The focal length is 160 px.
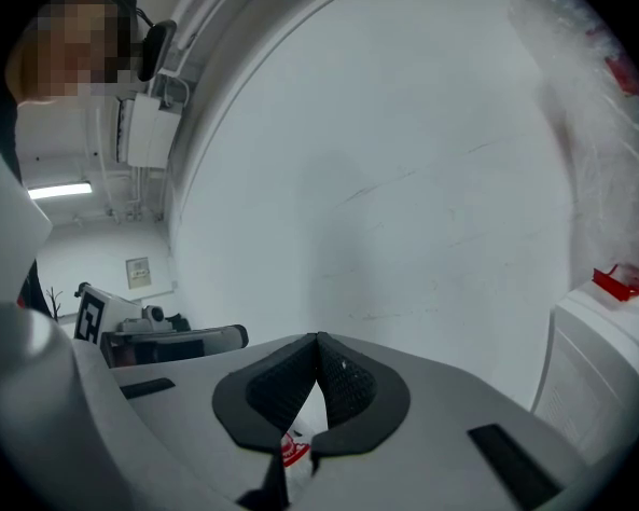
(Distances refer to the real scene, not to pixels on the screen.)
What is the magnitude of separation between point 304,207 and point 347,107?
0.946 ft

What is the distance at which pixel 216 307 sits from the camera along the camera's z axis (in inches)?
39.37

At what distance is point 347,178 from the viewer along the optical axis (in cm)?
36.0

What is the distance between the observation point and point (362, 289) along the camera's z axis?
37.9 cm

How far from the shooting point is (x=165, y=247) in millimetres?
2412

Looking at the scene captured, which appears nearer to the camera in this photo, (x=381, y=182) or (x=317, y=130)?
(x=381, y=182)

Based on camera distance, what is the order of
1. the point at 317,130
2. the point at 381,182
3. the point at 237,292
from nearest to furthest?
the point at 381,182, the point at 317,130, the point at 237,292

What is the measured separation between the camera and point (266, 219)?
0.553m

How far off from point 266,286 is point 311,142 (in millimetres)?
509

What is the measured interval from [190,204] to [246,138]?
1012mm

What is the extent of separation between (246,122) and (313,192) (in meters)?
0.560

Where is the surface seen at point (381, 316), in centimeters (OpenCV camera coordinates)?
(14.6, 14.2, 35.7)

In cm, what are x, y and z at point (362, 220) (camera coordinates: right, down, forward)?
(9.7, -7.8, 35.6)

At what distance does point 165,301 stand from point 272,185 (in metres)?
3.400

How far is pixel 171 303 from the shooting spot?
7.672ft

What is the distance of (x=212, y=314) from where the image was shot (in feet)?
3.507

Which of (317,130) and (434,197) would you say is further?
(317,130)

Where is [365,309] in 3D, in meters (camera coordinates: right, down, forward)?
(0.113, 0.132, 0.380)

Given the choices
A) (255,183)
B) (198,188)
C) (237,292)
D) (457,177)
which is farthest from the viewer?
(198,188)

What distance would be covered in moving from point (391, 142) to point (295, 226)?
32.9cm

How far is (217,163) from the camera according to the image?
782 millimetres

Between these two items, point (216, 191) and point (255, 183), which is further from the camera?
point (216, 191)

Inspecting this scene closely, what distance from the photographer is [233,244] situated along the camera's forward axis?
72.5 centimetres
